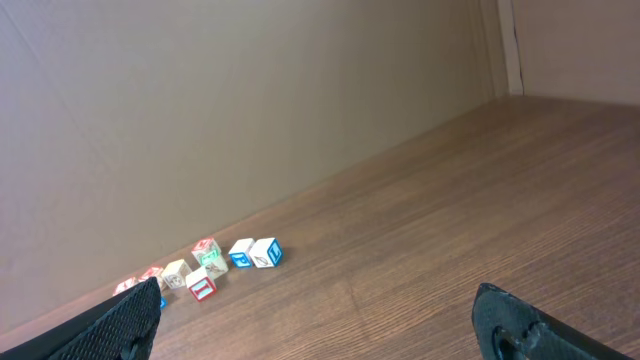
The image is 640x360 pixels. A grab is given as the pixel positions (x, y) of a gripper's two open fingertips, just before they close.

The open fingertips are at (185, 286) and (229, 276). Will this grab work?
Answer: Yes

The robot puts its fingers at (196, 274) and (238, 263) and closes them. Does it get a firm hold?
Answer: No

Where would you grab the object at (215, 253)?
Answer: [[185, 294], [232, 257]]

